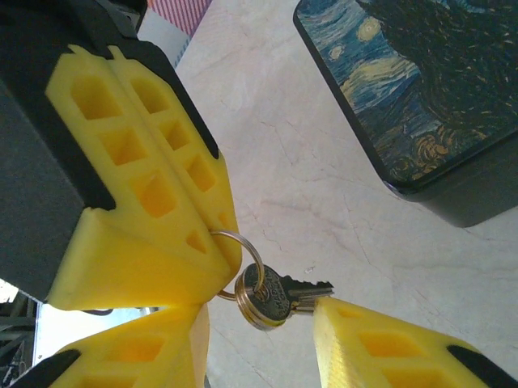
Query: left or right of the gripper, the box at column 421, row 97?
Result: right
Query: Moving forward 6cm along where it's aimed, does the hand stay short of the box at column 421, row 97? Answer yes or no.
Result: Yes
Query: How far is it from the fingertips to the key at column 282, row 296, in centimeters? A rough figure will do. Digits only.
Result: 1
